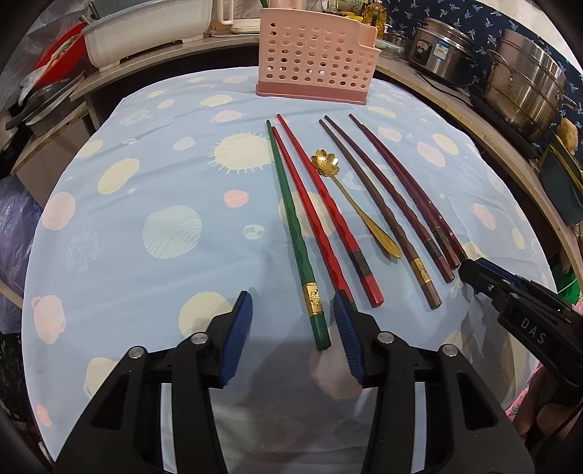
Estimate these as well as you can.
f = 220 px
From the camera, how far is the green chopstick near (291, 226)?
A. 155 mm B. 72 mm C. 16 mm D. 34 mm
A
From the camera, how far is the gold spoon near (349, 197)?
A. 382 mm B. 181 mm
B
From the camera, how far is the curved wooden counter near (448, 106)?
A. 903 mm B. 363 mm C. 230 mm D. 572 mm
B
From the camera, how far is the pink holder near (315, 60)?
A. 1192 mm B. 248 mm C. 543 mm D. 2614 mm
B
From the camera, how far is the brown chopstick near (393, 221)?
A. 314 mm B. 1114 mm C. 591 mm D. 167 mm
D
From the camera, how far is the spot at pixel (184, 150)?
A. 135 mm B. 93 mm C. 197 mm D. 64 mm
C
